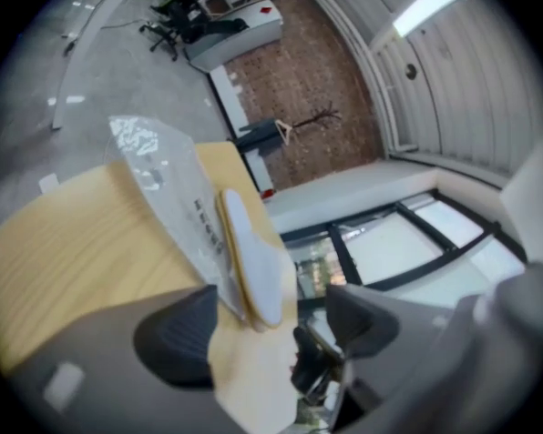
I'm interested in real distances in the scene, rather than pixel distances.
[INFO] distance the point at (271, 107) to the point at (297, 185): 1.57 metres
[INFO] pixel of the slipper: (254, 259)
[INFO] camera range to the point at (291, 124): 2.21 metres
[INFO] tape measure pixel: No tape measure in this image
